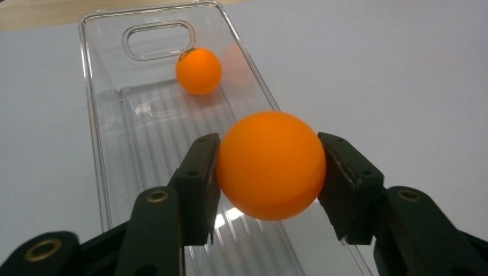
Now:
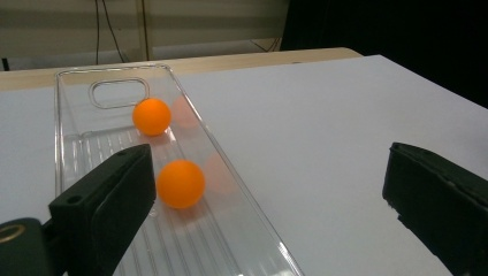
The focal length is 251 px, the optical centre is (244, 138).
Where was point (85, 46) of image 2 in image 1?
out of view
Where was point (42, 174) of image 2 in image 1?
[83, 141]
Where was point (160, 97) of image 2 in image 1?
[208, 44]
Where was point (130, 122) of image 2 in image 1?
[173, 76]
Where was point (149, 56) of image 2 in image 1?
out of view
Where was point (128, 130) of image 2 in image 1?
[171, 85]
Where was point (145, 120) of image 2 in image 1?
[192, 78]
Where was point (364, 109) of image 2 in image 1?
[462, 59]
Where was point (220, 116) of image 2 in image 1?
[278, 67]
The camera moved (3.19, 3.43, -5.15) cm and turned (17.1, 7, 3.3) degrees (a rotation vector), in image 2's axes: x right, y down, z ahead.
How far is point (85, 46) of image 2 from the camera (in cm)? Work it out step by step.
Same point in image 1: out of view, so can't triangulate
Estimated depth ~ 126.8 cm
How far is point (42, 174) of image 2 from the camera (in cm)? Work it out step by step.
Same point in image 1: (83, 141)
Lens distortion: small
With the camera's turn undone = (83, 141) rotated by (-17.1, -7, -3.3) degrees = (27, 235)
Disparity in y = 235 - 174 = 61 px
Pixels from centre = 235 - 138 = 97 px
Depth = (focal length * move down - pixels from centre * move ahead) / disparity = (251 * 3.43 - 97 * (-5.15)) / 61 = (860.93 - (-499.55)) / 61 = 1360.48 / 61 = 22.3 cm
